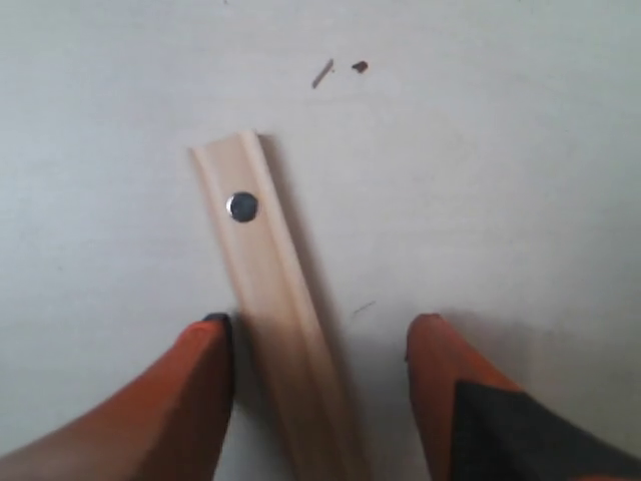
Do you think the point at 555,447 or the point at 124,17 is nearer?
the point at 555,447

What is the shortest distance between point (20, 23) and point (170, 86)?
40mm

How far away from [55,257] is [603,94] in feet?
0.494

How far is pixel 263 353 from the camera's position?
0.124 metres

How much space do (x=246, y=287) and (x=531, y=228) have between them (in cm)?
7.8

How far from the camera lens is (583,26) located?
0.440ft

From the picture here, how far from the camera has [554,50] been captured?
0.134 m

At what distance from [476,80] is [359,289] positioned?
64 millimetres

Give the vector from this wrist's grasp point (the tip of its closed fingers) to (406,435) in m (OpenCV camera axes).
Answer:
(0.022, 0.026, 0.012)

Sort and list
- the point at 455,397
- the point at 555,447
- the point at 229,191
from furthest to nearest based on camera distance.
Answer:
the point at 229,191
the point at 455,397
the point at 555,447

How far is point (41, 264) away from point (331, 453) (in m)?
0.087

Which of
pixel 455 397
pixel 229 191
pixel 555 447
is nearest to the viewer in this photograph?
pixel 555 447

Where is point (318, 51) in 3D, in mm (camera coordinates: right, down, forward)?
(0, -44, 130)

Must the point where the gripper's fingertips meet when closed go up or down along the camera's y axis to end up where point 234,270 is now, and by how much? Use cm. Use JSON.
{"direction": "up", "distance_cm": 1.9}

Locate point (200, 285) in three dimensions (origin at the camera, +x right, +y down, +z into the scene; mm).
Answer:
(-31, 17, 129)

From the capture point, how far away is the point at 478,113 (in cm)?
13.3

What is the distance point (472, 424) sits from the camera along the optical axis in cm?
7.9

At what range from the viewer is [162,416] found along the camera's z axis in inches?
2.91

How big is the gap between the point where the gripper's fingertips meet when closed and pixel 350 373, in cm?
1.6

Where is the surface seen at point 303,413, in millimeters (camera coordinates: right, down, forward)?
(-4, 49, 124)

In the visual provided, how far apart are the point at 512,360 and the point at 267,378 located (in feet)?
0.215

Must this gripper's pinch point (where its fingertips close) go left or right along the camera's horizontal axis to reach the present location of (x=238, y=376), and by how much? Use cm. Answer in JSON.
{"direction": "left", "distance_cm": 2.2}

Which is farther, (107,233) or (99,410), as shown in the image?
(107,233)

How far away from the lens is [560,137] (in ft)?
0.440

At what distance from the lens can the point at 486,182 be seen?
0.133 m

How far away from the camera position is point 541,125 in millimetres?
134
